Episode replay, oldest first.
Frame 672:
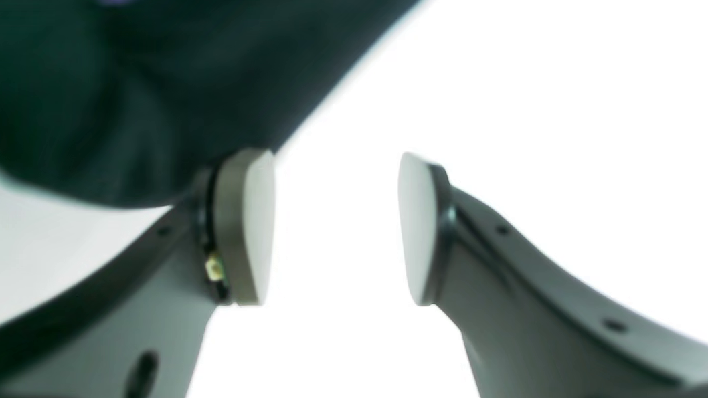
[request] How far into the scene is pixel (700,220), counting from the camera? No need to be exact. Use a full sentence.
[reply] Pixel (700,220) lies at roughly 24 cm from the camera.
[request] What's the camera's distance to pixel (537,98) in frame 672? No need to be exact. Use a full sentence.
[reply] Pixel (537,98) in frame 672 is at a depth of 22 cm.
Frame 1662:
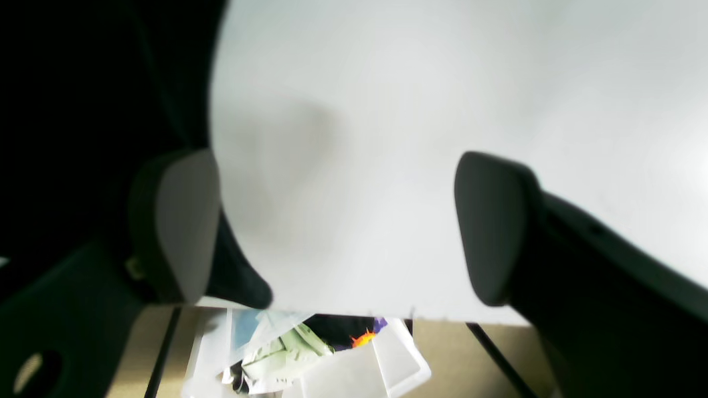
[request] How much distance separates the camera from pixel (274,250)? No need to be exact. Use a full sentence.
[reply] The distance from the camera to pixel (274,250) is 20 cm.
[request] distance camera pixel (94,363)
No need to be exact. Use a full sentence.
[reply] Along the camera's viewing axis, pixel (94,363) is 6 cm out.
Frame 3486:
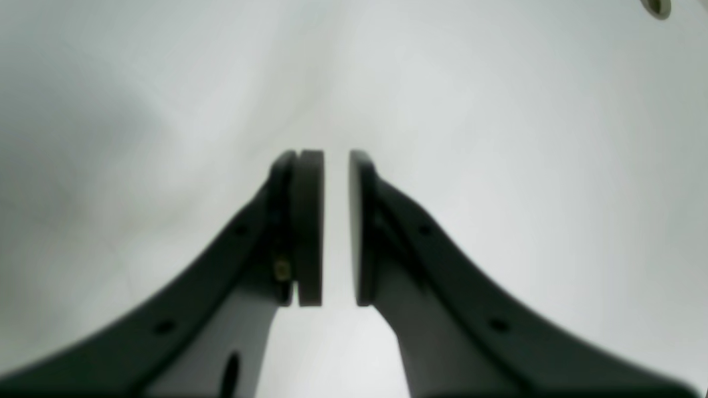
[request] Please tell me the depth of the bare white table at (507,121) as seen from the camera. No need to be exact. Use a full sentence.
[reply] In camera coordinates, the bare white table at (507,121) has a depth of 33 cm.
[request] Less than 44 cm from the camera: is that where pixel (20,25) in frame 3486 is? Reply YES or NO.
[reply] YES
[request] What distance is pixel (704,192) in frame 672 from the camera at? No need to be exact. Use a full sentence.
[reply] The estimated depth of pixel (704,192) in frame 672 from the camera is 24 cm.
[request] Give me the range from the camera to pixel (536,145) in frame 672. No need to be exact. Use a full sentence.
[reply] Pixel (536,145) in frame 672 lies at roughly 22 cm from the camera.
